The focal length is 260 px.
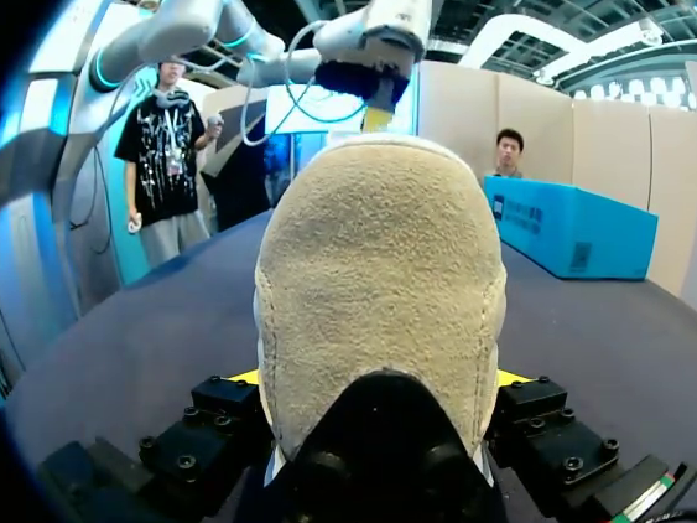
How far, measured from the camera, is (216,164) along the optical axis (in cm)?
172.4

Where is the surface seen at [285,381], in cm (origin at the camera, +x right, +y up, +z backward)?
(-1.8, -3.2, -6.3)

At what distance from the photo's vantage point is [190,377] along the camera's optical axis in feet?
0.482

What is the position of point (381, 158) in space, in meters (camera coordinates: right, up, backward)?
(0.008, 0.026, -0.061)

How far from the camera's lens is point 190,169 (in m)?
1.097

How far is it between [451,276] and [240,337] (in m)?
0.188

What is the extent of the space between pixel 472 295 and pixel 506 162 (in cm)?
173.7

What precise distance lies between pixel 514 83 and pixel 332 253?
239.5 cm

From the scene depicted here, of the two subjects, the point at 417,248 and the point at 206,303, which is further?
the point at 206,303

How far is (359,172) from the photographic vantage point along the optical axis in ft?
0.202

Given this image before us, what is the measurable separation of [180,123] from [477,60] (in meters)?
3.763

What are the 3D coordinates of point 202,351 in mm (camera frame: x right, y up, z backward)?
(-118, -69, -175)

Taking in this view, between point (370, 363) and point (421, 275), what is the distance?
25 millimetres

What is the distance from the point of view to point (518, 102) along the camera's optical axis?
148.2 cm

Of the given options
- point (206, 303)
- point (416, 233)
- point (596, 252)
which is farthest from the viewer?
point (596, 252)

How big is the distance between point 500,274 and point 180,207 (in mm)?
1368

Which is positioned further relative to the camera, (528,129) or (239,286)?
(528,129)

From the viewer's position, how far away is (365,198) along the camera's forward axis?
0.062 metres

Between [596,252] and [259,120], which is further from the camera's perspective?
[259,120]

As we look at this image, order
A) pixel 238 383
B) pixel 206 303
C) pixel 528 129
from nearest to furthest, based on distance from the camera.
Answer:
pixel 238 383, pixel 206 303, pixel 528 129

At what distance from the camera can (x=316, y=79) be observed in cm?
27.4

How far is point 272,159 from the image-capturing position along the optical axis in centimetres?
201.3

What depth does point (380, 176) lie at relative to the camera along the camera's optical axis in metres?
0.061
